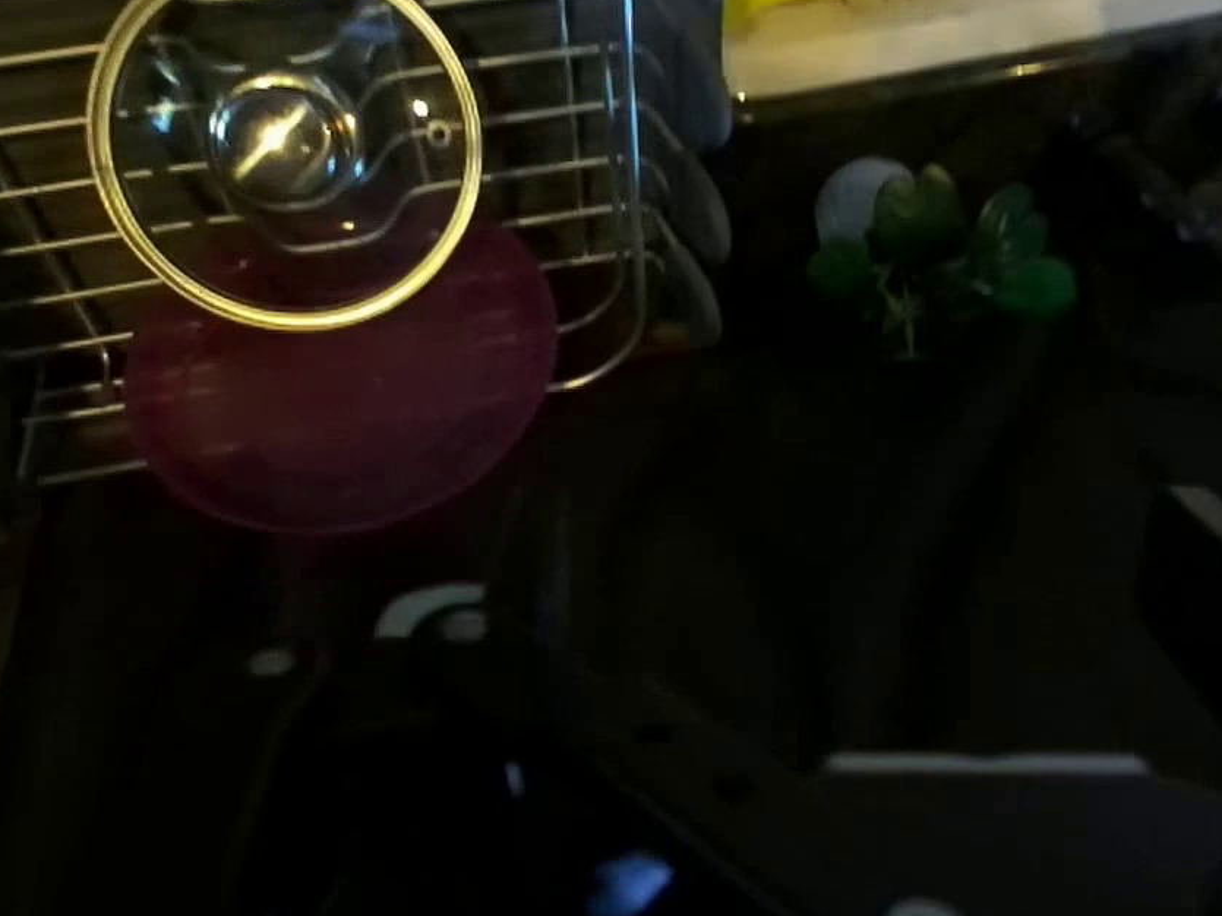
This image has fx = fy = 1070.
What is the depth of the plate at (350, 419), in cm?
44.7
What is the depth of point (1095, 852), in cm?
8.6
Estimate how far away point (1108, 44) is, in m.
0.58
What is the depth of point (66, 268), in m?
0.51
